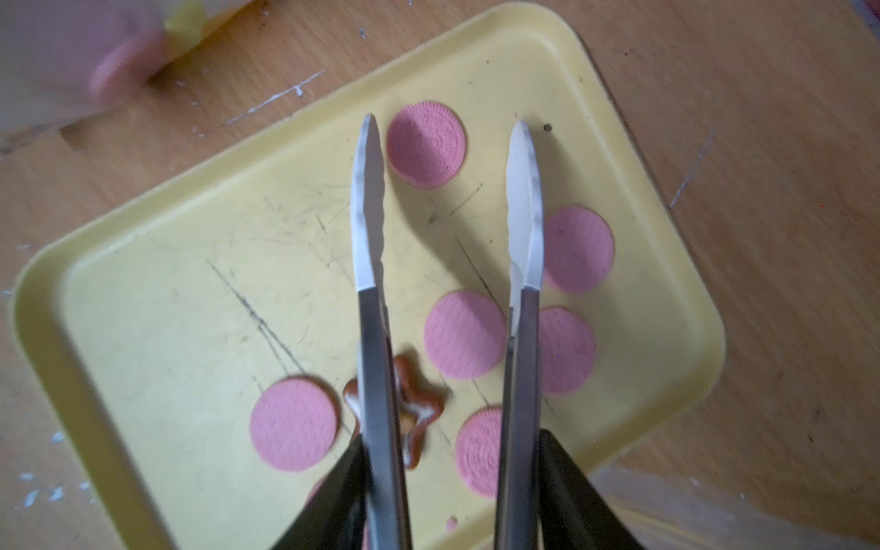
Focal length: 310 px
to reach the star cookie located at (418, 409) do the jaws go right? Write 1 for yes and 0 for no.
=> 0
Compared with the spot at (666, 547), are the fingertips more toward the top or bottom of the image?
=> top
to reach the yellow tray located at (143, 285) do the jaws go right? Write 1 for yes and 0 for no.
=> 0
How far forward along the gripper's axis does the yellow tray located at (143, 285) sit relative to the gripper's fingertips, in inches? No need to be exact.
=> 3 in
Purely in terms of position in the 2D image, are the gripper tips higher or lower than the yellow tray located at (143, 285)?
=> lower
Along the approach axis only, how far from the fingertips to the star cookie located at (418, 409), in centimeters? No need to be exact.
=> 4 cm
